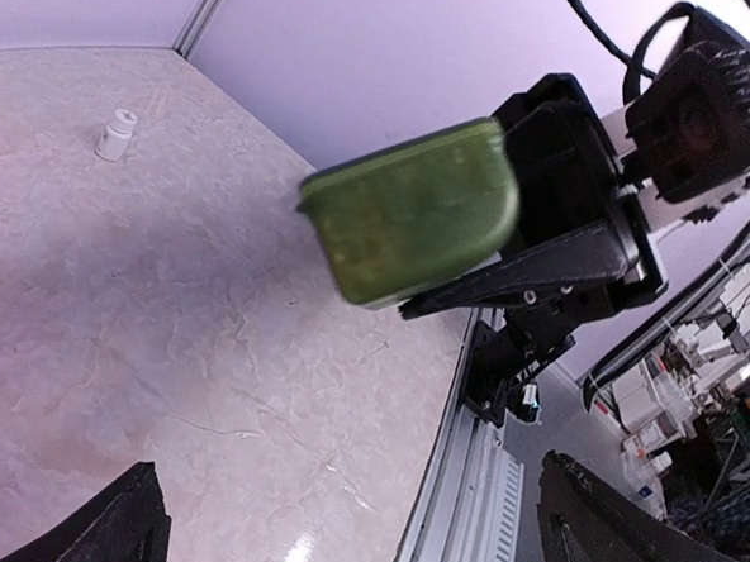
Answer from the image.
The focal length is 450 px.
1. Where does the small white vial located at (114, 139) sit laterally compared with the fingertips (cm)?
23 cm to the left
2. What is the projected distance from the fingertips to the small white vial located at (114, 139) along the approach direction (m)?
0.35 m
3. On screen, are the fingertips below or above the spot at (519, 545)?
above
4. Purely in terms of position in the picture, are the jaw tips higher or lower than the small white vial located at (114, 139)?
lower
